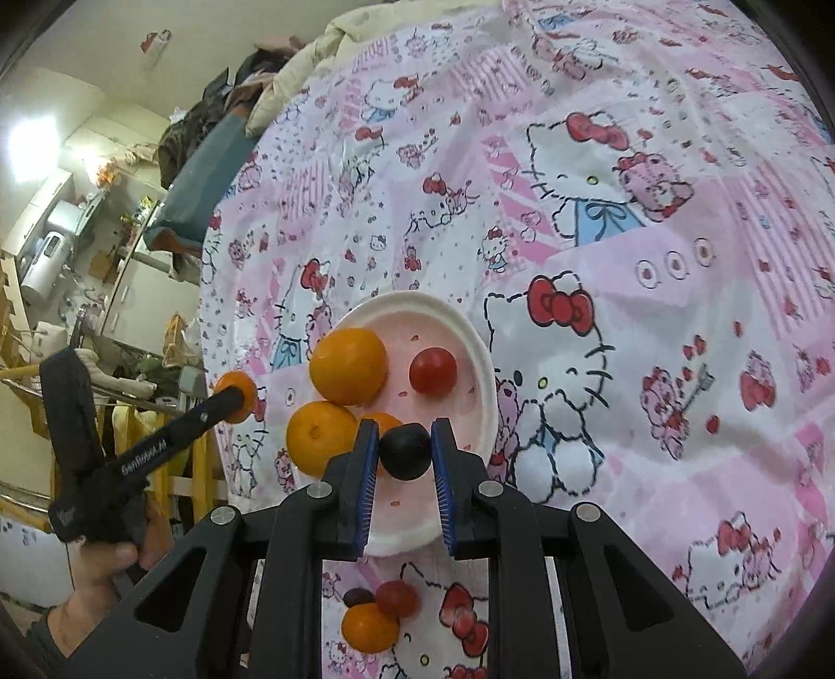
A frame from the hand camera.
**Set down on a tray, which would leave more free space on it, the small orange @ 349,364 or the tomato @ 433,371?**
the tomato

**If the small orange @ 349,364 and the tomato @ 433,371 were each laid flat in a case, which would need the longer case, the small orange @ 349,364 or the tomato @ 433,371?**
the small orange

